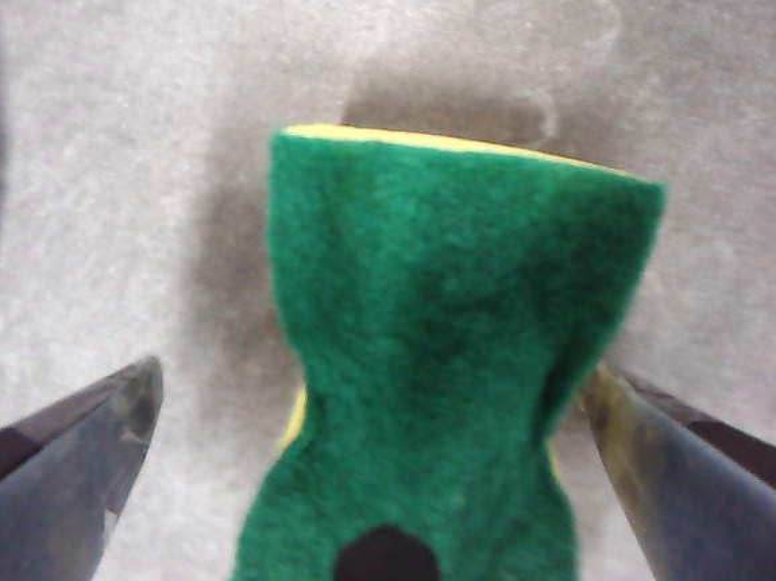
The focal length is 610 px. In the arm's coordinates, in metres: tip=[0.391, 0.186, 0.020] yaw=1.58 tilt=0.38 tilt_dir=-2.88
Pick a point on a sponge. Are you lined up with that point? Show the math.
Sponge: at (454, 274)
Going straight down, the gripper lands at: (375, 373)
Gap right in the image ≈ 0.016 m
Gap up in the image ≈ 0.023 m
Image right, in the arm's axes = (cos(yaw), sin(yaw)) = (cos(1.58), sin(1.58)) = (-0.009, 1.000)
Image up, in the arm's axes = (-sin(yaw), cos(yaw)) = (-1.000, -0.009)
Move = gap right × image right + gap up × image up = 0.016 × (-0.009, 1.000) + 0.023 × (-1.000, -0.009) = (-0.023, 0.016) m
New position = tip + move = (0.391, 0.186) + (-0.023, 0.016) = (0.368, 0.202) m
Length of the move = √((-0.023)² + 0.016²) = 0.028 m
Lined up (within 0.02 m)? 0.028 ≥ 0.02, so no
